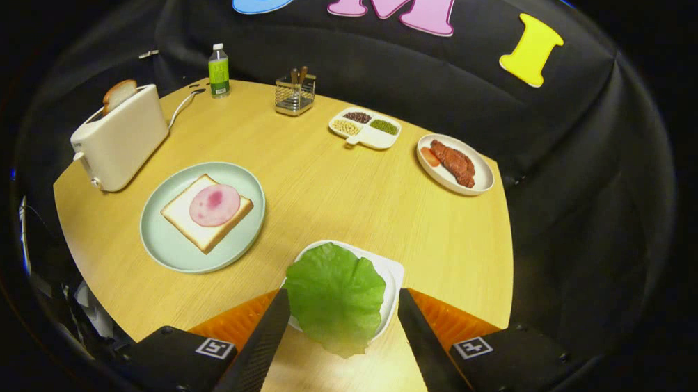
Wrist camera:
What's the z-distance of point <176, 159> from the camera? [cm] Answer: Maybe 38.2 cm.
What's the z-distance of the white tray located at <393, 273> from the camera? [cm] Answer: Maybe 28.9 cm.
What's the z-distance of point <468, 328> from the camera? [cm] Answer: Maybe 7.9 cm.
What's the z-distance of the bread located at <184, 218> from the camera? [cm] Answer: Maybe 27.0 cm.
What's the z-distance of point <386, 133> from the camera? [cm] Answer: Maybe 50.2 cm.
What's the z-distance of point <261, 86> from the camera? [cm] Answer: Maybe 66.3 cm.
